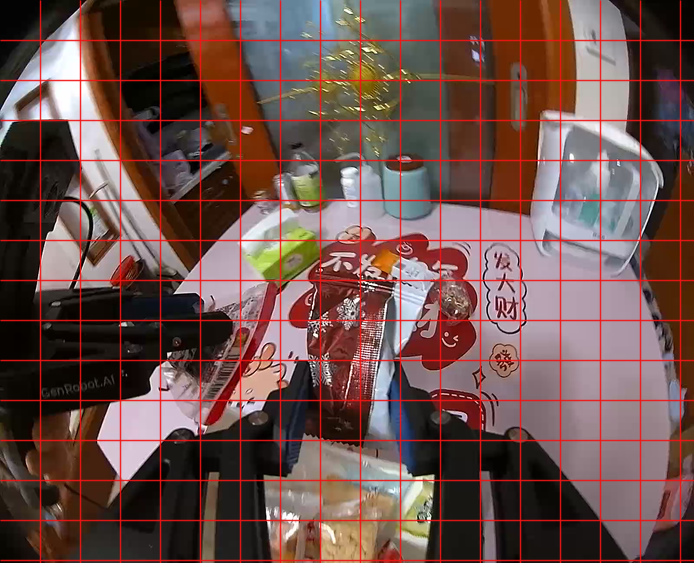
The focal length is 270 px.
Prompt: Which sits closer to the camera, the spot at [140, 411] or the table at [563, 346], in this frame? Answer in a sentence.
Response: Between the spot at [140, 411] and the table at [563, 346], the lens is nearest to the table at [563, 346].

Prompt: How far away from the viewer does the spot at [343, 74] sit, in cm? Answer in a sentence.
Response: In this image, the depth of the spot at [343, 74] is roughly 46.0 centimeters.

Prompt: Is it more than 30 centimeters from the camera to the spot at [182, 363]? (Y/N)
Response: N

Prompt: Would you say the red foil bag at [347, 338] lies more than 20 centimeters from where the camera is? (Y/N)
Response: N

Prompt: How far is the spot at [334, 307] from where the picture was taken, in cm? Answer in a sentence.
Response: From the viewpoint of this photo, the spot at [334, 307] is 11.9 centimeters away.

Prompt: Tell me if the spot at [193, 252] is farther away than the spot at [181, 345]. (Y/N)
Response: Y

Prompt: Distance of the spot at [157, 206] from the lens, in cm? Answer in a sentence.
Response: The spot at [157, 206] lies at roughly 101.1 centimeters from the camera.

